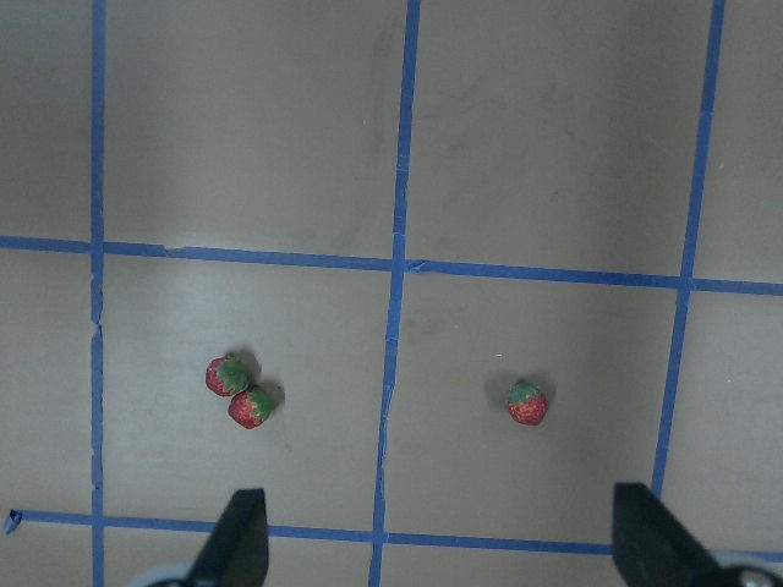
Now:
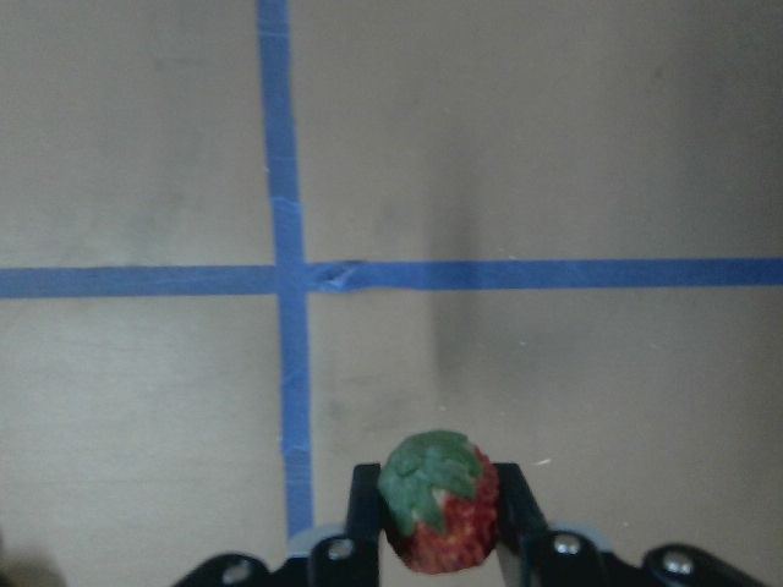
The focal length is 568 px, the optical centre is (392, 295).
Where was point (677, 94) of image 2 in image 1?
[562, 202]
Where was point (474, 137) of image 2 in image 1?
[477, 213]
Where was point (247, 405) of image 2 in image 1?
[374, 317]
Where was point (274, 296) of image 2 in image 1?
[390, 272]
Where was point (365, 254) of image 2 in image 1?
[429, 257]
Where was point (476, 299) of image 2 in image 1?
[474, 280]
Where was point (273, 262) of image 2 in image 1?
[391, 258]
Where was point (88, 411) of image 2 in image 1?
[308, 314]
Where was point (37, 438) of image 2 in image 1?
[284, 324]
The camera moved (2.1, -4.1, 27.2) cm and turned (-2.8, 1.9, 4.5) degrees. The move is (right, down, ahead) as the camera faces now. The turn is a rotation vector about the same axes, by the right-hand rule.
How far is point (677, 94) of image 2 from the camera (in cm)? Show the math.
In image 1: (562, 202)
Lens distortion: small
With the camera's turn undone = (562, 202) rotated by (2.8, -1.9, -4.5) degrees = (534, 162)
Parallax in x = 534 - 677 = -143 px
Pixels from centre = 534 - 392 = 142 px
Depth = (focal length * move right - pixels from centre * move ahead) / parallax = (568 * 2.1 - 142 * 27.2) / (-143) = (1192.8 - 3862.4) / (-143) = -2669.6 / (-143) = 18.7 cm
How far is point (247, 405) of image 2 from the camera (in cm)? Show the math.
In image 1: (374, 317)
Lens distortion: small
With the camera's turn undone = (374, 317) rotated by (2.8, -1.9, -4.5) degrees = (356, 291)
Parallax in y = 291 - 405 = -114 px
Pixels from centre = 291 - 295 = -4 px
Depth = (focal length * move down - pixels from centre * move ahead) / parallax = (568 * (-4.1) - (-4) * 27.2) / (-114) = (-2328.8 - (-108.8)) / (-114) = -2220 / (-114) = 19.5 cm
